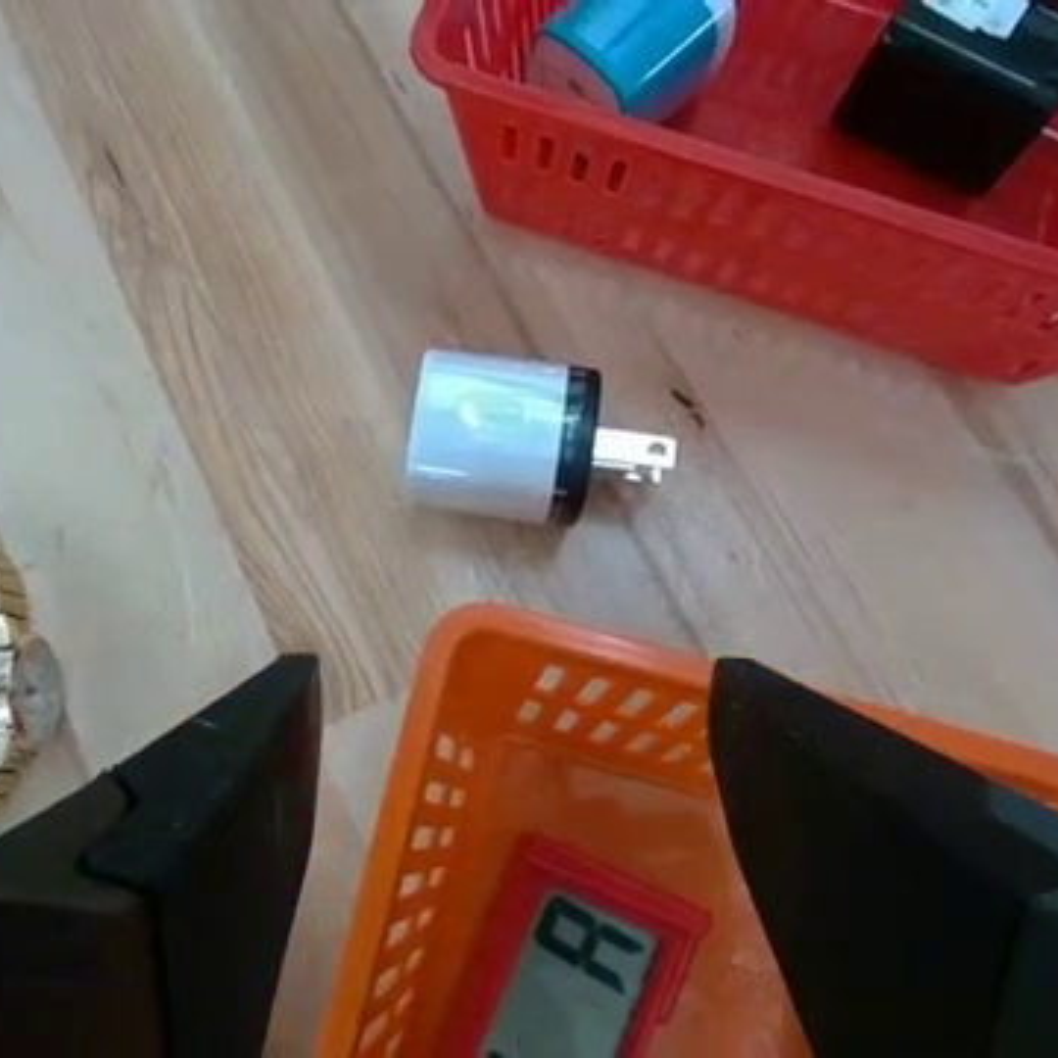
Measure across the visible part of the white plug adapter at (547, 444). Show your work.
True size ≈ 5.2 cm
Endpoints: (408, 424), (673, 462)
Apparent size = √((673 - 408)² + (462 - 424)²) = 268 px
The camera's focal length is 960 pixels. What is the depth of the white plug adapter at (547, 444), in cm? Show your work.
Depth = focal length × true size / apparent size = 960 × 5.2 / 268 = 18.6 cm
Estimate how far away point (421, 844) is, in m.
0.145
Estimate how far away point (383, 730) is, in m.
0.190
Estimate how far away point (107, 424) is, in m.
0.207
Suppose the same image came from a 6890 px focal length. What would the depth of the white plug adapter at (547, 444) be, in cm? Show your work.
Depth = focal length × true size / apparent size = 6890 × 5.2 / 268 = 133.7 cm
